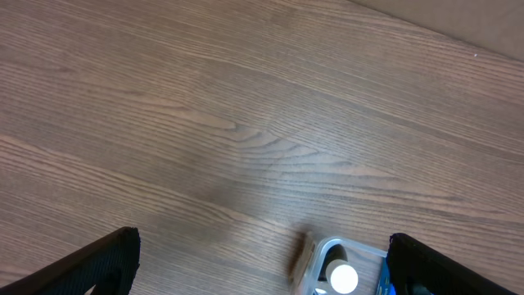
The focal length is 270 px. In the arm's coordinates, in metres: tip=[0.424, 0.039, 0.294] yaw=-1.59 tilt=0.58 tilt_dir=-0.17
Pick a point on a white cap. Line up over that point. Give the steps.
White cap: pixel (341, 273)
Going straight down, the gripper lands at: (243, 194)
Error right in the picture ≈ 0.100 m
Error up in the picture ≈ -0.075 m
Picture right, in the arm's axes = (cos(yaw), sin(yaw)) = (cos(-1.59), sin(-1.59)) = (-0.019, -1.000)
Picture up, in the arm's axes = (-sin(yaw), cos(yaw)) = (1.000, -0.019)
Move = error right × picture right + error up × picture up = 0.100 × (-0.019, -1.000) + (-0.075) × (1.000, -0.019) = (-0.077, -0.099) m
Goal = tip + move = (0.424, 0.039) + (-0.077, -0.099) = (0.347, -0.060) m
Length of the move = √((-0.077)² + (-0.099)²) = 0.125 m
Lined up before the move (within 0.02 m)? 0.125 ≥ 0.02, so no
